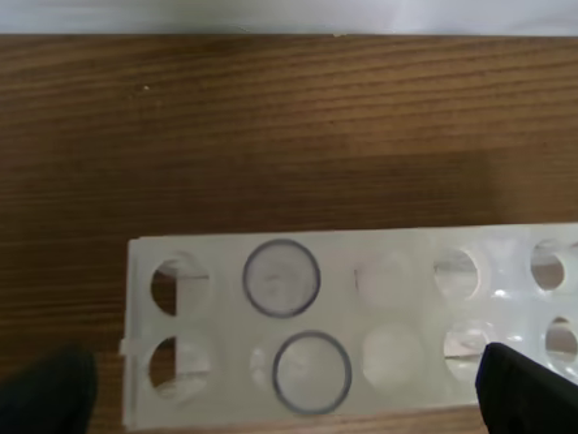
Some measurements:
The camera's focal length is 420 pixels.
please estimate depth for the spot at x=514, y=57
[A] 26.9 cm
[B] 102.5 cm
[C] 52.5 cm
[A] 26.9 cm
Need to know how much deeper the spot at x=13, y=359 is than the spot at x=215, y=292.
[A] 7.1 cm
[B] 4.5 cm
[A] 7.1 cm
distance camera the spot at x=473, y=194
[A] 24.2 cm
[B] 14.9 cm
[A] 24.2 cm
Tell me if the spot at x=517, y=110 is beyond 48 cm from the camera.
[A] No
[B] Yes
[A] No
In the actual world, the spot at x=215, y=292 is how far from the spot at x=473, y=194?
[A] 10.2 cm
[B] 17.5 cm
[B] 17.5 cm
Quick one: depth of the spot at x=335, y=173?
[A] 23.7 cm
[B] 49.8 cm
[C] 104.7 cm
[A] 23.7 cm
Compute the depth of the spot at x=483, y=114 in camera coordinates.
[A] 102.9 cm
[B] 25.6 cm
[C] 51.4 cm
[B] 25.6 cm
Measure how far the spot at x=13, y=359 and the spot at x=483, y=114 are from each other.
[A] 28.8 cm
[B] 44.7 cm
[C] 18.6 cm
[D] 69.3 cm
[A] 28.8 cm
